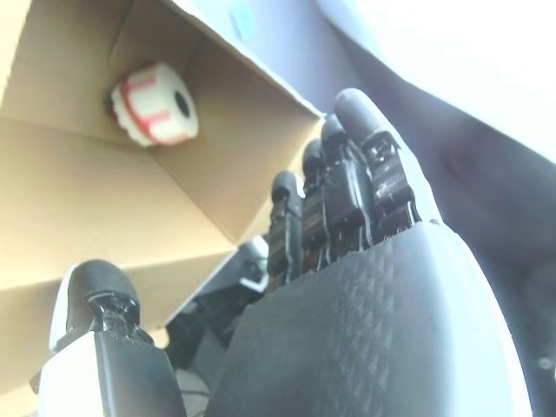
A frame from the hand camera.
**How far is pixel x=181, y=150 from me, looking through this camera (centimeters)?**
31 centimeters.

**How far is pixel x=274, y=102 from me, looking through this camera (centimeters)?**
26 centimeters.

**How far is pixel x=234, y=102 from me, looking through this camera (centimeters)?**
28 centimeters.

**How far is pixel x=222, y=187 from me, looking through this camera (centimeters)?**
29 centimeters.

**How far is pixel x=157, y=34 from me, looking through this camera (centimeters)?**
27 centimeters.

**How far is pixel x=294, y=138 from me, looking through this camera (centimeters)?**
25 centimeters.

